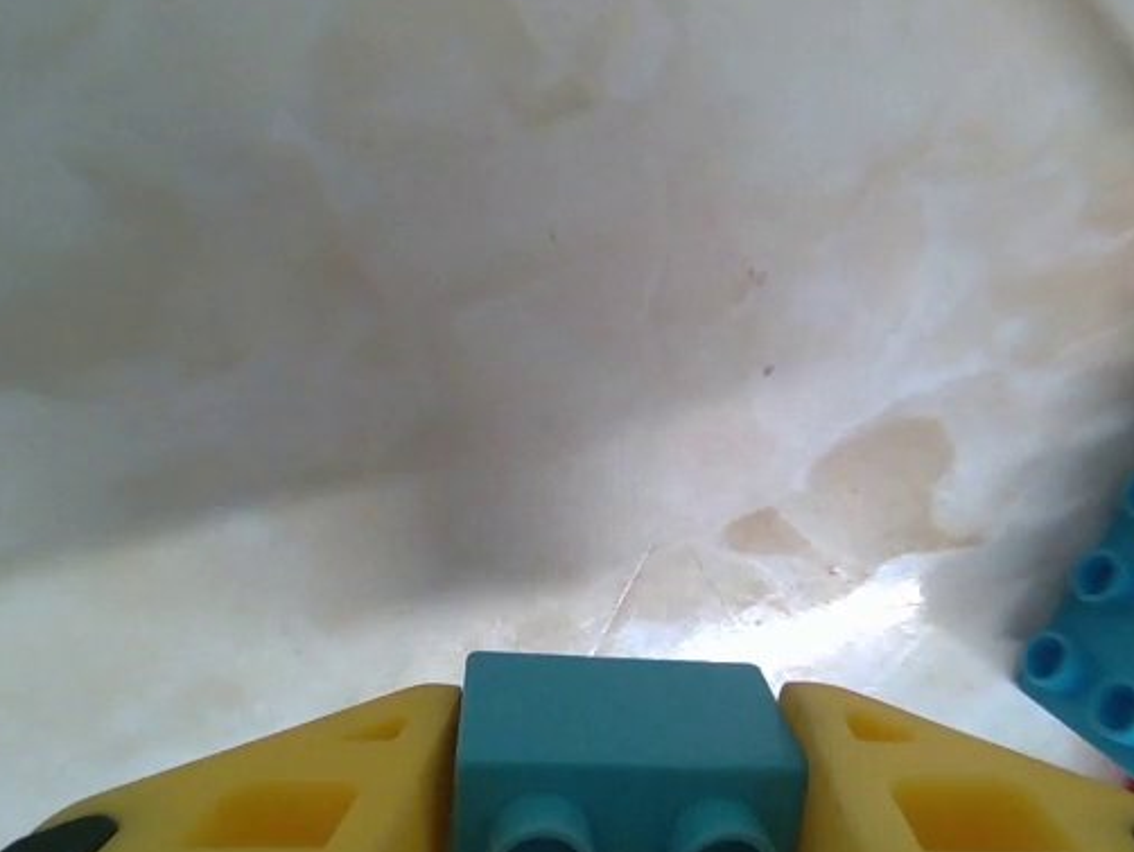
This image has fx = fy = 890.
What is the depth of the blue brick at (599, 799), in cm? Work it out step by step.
Physical size ≈ 3.0 cm
Endpoints: (455, 795), (801, 805)
Size in the image = √((801 - 455)² + (805 - 795)²) = 346 px
Depth = focal length · physical size / size in the image = 890 · 3.0 / 346 = 7.7 cm
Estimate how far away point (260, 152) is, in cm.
11.1
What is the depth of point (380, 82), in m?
0.11
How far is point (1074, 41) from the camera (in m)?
0.13
